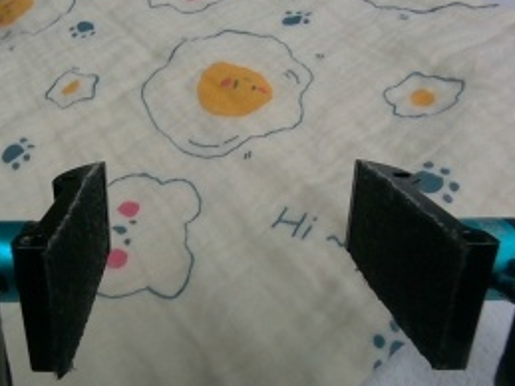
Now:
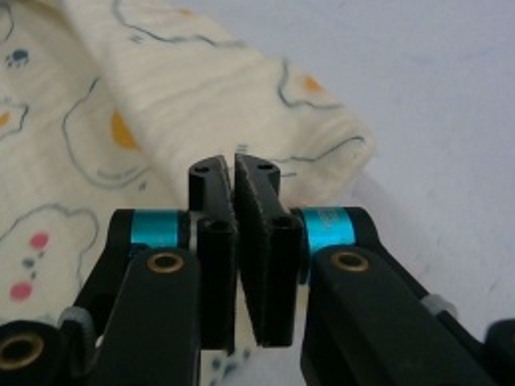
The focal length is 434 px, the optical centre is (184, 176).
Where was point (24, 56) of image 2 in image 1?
[90, 28]
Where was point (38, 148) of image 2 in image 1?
[116, 116]
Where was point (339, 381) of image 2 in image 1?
on the gripper
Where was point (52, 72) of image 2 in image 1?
[124, 43]
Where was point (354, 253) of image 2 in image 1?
on the gripper
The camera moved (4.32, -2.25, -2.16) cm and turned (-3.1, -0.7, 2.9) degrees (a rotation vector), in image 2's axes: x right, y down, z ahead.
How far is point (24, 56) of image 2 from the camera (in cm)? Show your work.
Same point in image 1: (90, 28)
Lens distortion: small
With the camera's turn undone = (90, 28) rotated by (3.1, 0.7, -2.9) degrees = (86, 7)
Parallax in x = 86 - 24 = 62 px
Pixels from centre = 86 - 184 = -98 px
Depth = (focal length · move right - pixels from centre · move ahead) / parallax = (434 · 4.32 - (-98) · (-2.16)) / 62 = (1874.88 - 211.68) / 62 = 1663.2 / 62 = 26.8 cm
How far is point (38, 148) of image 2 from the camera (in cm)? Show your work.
Same point in image 1: (116, 116)
Lens distortion: small
With the camera's turn undone = (116, 116) rotated by (3.1, 0.7, -2.9) degrees = (117, 95)
Parallax in x = 117 - 38 = 79 px
Pixels from centre = 117 - 184 = -67 px
Depth = (focal length · move right - pixels from centre · move ahead) / parallax = (434 · 4.32 - (-67) · (-2.16)) / 79 = (1874.88 - 144.72) / 79 = 1730.16 / 79 = 21.9 cm
